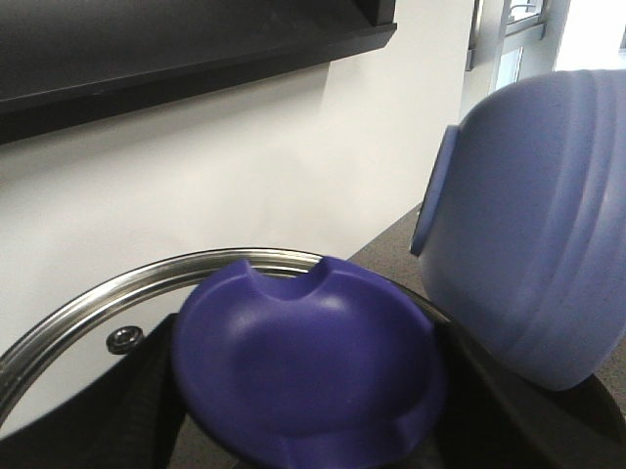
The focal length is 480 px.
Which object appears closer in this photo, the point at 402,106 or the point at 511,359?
the point at 511,359

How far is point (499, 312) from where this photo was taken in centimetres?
21.1

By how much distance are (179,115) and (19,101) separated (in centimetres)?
16.0

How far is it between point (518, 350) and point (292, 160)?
1.137ft

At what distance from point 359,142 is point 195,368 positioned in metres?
0.547

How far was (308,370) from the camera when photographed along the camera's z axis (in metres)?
0.097

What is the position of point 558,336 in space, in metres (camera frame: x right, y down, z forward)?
(0.102, 0.051, 0.202)

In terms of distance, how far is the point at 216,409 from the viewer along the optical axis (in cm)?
8.6

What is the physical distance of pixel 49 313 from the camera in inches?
13.47

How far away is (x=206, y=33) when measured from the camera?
321 millimetres

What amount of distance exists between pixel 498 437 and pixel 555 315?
5.49 inches

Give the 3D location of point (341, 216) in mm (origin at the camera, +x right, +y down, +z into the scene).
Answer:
(38, 2, 639)

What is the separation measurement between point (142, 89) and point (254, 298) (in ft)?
0.724

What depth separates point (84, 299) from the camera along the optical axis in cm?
15.5

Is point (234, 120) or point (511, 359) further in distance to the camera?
point (234, 120)

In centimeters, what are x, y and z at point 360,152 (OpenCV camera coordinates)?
(6.1, -8.1, 62.7)

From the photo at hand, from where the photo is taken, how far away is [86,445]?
64mm

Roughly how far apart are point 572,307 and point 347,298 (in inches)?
5.19

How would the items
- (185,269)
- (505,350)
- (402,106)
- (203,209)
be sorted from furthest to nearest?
(402,106)
(203,209)
(505,350)
(185,269)

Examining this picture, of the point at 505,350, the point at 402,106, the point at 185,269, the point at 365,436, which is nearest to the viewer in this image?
the point at 365,436

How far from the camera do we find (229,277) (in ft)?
0.339

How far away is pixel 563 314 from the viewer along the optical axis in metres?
0.197

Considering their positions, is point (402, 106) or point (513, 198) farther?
point (402, 106)
